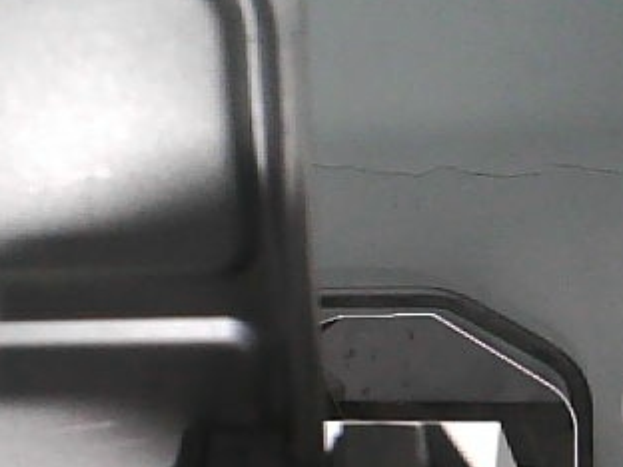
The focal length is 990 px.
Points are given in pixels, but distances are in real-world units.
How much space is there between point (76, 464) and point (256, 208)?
0.137ft

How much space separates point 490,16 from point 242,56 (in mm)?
824

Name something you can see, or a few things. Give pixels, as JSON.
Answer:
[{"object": "angular dark floor plate", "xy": [462, 360]}]

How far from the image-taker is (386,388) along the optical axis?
123.5 centimetres

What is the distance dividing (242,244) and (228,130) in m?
0.01

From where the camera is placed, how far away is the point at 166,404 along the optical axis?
0.415ft

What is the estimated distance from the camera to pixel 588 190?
0.90m

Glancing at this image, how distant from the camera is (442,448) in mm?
97

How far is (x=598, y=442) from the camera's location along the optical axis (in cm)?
124.2

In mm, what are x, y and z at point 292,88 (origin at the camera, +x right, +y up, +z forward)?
(-2, 18, 120)

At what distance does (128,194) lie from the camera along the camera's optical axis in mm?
126

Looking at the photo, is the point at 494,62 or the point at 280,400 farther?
the point at 494,62

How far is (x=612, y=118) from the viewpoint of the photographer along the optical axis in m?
0.90

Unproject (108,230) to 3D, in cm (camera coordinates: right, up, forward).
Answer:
(-2.6, 0.0, 12.7)

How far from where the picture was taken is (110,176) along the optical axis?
0.413ft

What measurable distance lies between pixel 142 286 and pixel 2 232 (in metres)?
0.02

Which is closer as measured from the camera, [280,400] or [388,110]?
[280,400]
